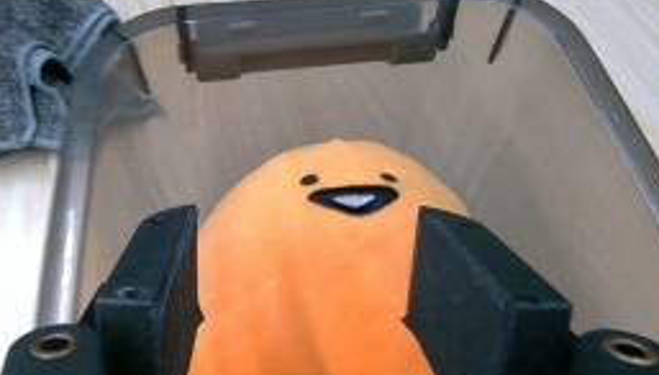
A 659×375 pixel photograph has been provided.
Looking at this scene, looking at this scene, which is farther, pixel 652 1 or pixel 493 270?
pixel 652 1

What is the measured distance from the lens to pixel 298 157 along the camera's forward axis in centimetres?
19.6

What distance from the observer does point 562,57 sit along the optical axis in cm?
19.9

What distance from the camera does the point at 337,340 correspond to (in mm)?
147

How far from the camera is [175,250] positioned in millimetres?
83

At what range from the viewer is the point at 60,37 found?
32.7 cm

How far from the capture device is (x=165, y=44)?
190mm

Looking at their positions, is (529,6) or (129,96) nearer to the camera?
(129,96)

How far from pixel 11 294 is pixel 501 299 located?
0.860 ft

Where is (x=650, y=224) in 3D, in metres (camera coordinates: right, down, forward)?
(0.085, 0.010, 0.162)

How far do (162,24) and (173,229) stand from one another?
12.0 centimetres

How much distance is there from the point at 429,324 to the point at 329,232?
74 mm

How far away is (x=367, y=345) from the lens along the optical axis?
5.68 inches

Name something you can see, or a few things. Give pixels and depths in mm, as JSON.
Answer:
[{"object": "plush", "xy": [324, 322], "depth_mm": 153}]

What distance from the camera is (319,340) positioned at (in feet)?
0.50

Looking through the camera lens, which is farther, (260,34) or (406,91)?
(406,91)

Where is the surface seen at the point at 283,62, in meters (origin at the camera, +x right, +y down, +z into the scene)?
(-0.018, -0.046, 0.209)
